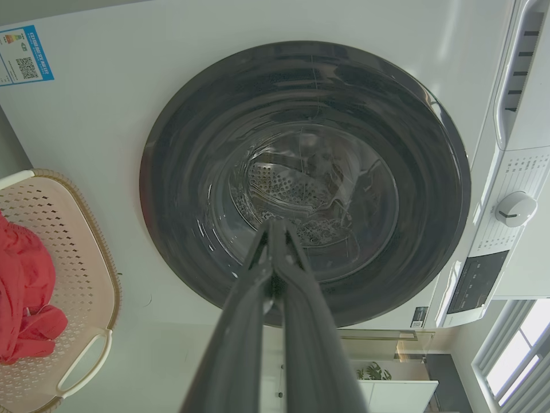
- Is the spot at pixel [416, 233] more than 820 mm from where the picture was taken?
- Nope.
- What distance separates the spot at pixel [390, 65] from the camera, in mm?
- About 320 mm.
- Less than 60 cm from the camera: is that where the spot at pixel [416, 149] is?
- Yep.
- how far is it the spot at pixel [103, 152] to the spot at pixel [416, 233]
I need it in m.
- About 0.495 m.
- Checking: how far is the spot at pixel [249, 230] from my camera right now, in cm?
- About 52.3 cm.
